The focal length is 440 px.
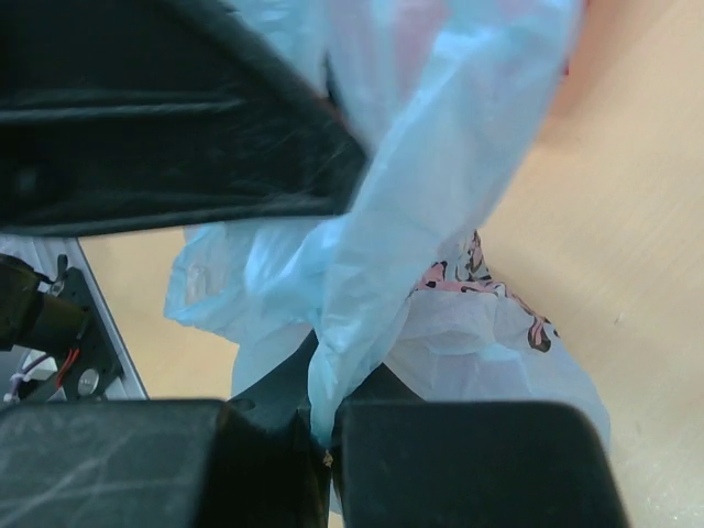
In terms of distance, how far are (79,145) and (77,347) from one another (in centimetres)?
50.5

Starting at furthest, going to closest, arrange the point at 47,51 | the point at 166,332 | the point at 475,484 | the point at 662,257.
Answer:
the point at 166,332, the point at 662,257, the point at 47,51, the point at 475,484

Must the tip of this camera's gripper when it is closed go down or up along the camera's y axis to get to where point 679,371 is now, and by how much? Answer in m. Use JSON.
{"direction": "down", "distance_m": 0.045}

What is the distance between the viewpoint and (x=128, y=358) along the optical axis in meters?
0.47

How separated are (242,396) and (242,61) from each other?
6.0 cm

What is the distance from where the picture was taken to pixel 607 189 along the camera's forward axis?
1.081 ft

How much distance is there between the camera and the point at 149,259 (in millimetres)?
519

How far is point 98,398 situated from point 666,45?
63.1 centimetres

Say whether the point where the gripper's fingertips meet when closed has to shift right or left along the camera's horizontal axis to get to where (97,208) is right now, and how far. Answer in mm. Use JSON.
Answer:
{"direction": "left", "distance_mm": 47}

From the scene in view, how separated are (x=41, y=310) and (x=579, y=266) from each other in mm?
519

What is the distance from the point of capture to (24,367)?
52.7 cm

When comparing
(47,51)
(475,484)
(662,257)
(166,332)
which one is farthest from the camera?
(166,332)

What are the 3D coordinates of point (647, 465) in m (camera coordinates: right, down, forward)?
(0.172, 0.117, 0.253)

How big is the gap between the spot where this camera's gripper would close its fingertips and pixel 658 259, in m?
0.26

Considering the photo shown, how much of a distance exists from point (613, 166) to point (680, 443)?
0.20 metres

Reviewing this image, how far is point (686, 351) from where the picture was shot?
0.879 ft

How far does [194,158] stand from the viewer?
8.4 centimetres

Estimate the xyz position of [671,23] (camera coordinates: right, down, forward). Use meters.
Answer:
(0.269, -0.206, 0.365)

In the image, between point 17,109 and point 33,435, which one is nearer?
point 33,435

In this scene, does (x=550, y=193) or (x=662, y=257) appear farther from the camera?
(x=550, y=193)

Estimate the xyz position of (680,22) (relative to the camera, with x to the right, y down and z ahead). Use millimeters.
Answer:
(274, -206, 362)

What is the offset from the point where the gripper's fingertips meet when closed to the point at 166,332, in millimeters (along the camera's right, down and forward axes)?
(-193, 50, 309)

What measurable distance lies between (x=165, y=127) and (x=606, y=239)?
0.32 meters

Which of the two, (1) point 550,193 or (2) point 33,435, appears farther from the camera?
(1) point 550,193

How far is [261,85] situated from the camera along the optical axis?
77mm

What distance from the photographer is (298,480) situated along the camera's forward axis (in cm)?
5.5

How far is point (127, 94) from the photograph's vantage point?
7.7cm
